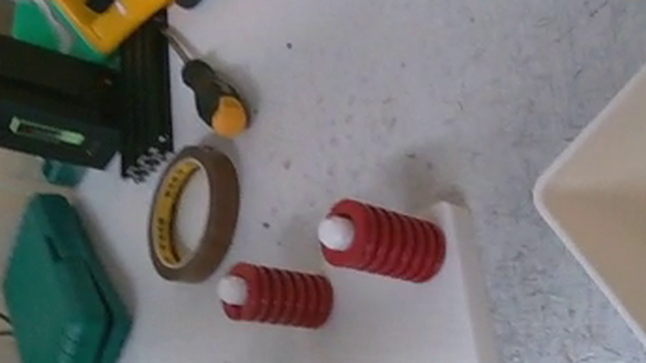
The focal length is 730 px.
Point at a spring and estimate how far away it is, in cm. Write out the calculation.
Pixel: (373, 240)
Endpoints: (374, 272), (389, 212)
Size in the image = √((389 - 374)² + (272 - 212)²) = 62 px
Physical size ≈ 2.6 cm
Distance from the camera = focal length × physical size / size in the image = 730 × 2.6 / 62 = 30.6 cm
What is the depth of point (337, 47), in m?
0.445
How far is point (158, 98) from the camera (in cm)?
60.4
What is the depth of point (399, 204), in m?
0.379
